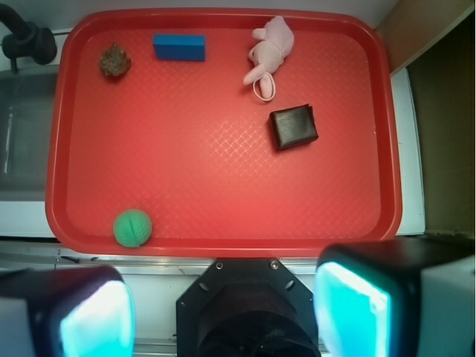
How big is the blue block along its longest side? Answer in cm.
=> around 6.5 cm
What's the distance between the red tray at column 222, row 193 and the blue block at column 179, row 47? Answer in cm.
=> around 19.5 cm
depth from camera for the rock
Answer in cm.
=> around 30.5 cm
